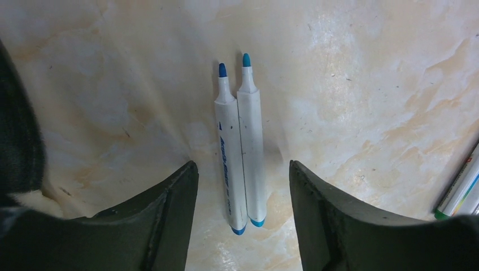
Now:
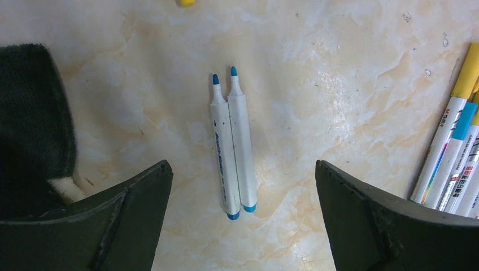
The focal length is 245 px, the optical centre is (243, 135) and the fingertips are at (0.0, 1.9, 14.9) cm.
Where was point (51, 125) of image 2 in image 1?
[4, 126]
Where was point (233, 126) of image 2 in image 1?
[242, 129]
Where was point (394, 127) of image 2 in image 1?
[434, 131]
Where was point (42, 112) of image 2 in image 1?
out of view
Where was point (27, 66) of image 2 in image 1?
out of view
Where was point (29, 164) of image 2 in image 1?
out of view
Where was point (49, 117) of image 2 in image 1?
[1, 116]
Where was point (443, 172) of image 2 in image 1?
out of view
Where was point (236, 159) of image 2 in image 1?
[244, 168]
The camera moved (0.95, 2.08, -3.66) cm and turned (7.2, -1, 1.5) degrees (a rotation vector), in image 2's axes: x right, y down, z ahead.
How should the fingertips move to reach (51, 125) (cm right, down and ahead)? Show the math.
Same point in image 1: (4, 126)
Lens distortion: small
Corrected for the turn = (4, 126) rotated by (-7.2, 1, -1.5) degrees = (11, 163)
Shift in x = 11 − 51 = -40 px
Pixels from centre = 11 − 243 = -232 px
Depth = (focal length × move right − pixels from centre × move ahead) ÷ shift = (245 × 0.95 − (-232) × (-3.66)) ÷ (-40) = (232.75 − 849.12) ÷ (-40) = -616.37 ÷ (-40) = 15.4 cm
Right of the camera ≈ -12.3 cm
Down from the camera ≈ -0.6 cm
From the fingertips = (right, down, depth) − fingertips = (-12.3, -0.6, 15.4) − (0.0, 1.9, 14.9) = (-12.3, -2.5, 0.5) cm
Between the fingers? no
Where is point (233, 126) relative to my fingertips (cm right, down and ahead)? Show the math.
Same point in image 1: (242, 129)
Lens distortion: small
Corrected for the turn = (242, 129) rotated by (-7.2, 1, -1.5) degrees = (247, 160)
Shift in y = 160 − 126 = 34 px
Pixels from centre = 160 − 135 = 25 px
Depth = (focal length × move down − pixels from centre × move ahead) ÷ shift = (245 × 2.08 − 25 × (-3.66)) ÷ 34 = (509.6 − (-91.5)) ÷ 34 = 601.1 ÷ 34 = 17.7 cm
Right of the camera = (x − centre x) × depth ÷ focal length = (233 − 243) × 17.7 ÷ 245 = -0.7 cm
Down from the camera = (y − centre y) × depth ÷ focal length = (126 − 135) × 17.7 ÷ 245 = -0.7 cm
From the fingertips = (right, down, depth) − fingertips = (-0.7, -0.7, 17.7) − (0.0, 1.9, 14.9) = (-0.7, -2.6, 2.8) cm
Between the fingers? no
